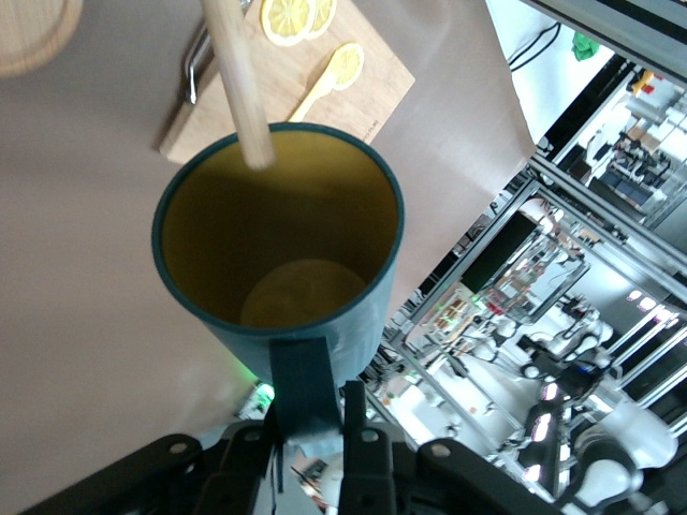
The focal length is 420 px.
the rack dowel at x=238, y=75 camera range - 12 cm
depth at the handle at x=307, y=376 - 12 cm
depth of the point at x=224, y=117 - 44 cm
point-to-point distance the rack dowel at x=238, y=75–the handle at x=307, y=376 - 9 cm
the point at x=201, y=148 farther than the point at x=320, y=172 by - 28 cm
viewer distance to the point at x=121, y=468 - 10 cm
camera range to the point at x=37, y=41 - 29 cm
